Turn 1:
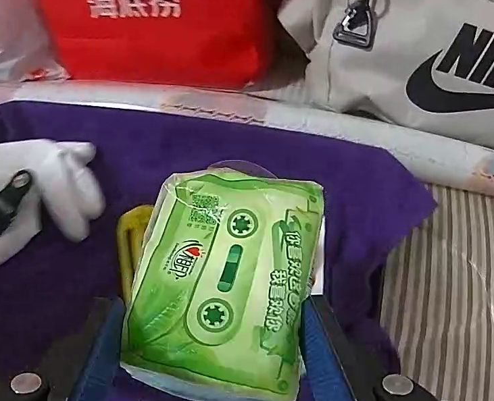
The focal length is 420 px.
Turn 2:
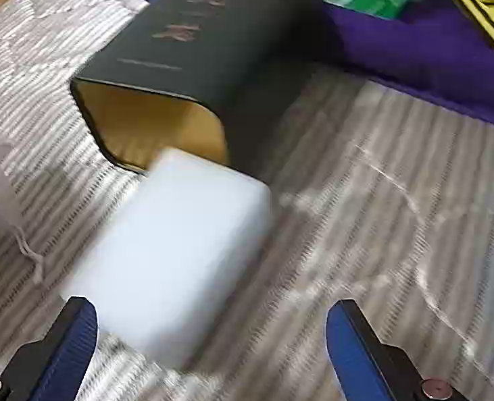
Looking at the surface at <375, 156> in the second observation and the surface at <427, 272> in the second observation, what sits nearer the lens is the surface at <427, 272> in the second observation.
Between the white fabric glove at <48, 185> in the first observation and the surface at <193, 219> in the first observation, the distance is 18.4 cm.
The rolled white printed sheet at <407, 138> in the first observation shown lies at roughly 29.2 cm from the camera.
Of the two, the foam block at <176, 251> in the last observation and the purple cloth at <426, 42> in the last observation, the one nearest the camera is the foam block.
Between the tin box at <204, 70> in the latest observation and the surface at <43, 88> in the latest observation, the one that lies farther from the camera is the surface at <43, 88> in the latest observation.
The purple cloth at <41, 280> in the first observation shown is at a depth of 24.9 cm.
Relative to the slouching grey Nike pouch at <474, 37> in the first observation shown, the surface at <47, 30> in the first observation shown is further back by 14.8 cm.
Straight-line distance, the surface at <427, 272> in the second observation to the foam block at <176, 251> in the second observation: 10.8 cm.
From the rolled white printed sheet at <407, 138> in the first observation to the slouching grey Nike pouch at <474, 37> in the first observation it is 9.5 cm.
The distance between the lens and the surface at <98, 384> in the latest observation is 15.3 cm.
